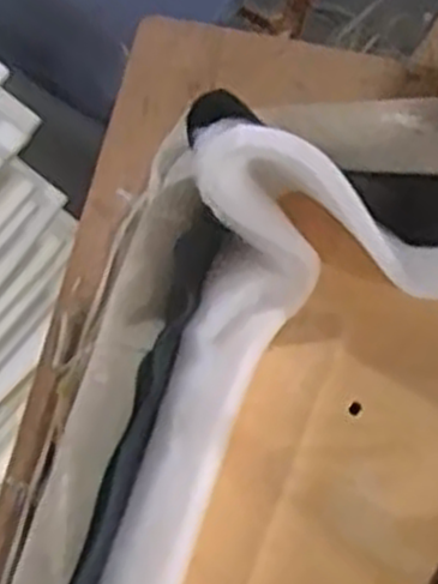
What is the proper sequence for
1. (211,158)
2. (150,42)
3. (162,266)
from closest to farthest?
(211,158) → (162,266) → (150,42)

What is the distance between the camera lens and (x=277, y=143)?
423mm

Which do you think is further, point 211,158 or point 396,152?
point 396,152

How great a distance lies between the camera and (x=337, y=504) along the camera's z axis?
485mm

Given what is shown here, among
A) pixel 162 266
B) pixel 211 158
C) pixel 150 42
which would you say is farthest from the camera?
pixel 150 42

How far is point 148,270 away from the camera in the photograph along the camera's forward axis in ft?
1.61

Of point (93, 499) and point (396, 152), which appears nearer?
point (93, 499)

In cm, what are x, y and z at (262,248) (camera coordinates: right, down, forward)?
(2.2, -2.2, 48.3)

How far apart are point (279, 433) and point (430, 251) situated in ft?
0.42

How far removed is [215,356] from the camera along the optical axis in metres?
0.47

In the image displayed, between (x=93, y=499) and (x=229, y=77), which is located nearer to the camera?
(x=93, y=499)

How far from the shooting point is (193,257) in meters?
0.50

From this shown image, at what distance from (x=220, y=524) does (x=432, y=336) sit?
0.15 meters

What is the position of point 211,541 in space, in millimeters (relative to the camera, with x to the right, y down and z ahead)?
(-4, 126, 480)

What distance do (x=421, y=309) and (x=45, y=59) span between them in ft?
2.26

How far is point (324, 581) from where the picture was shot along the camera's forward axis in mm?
473

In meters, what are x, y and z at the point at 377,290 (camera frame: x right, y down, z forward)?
(0.087, -0.001, 0.516)

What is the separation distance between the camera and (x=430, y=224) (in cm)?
51.4

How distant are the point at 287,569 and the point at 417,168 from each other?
0.23m

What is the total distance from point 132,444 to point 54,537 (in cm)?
5.8

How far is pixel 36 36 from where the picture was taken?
1052 millimetres

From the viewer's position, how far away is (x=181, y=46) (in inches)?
24.07
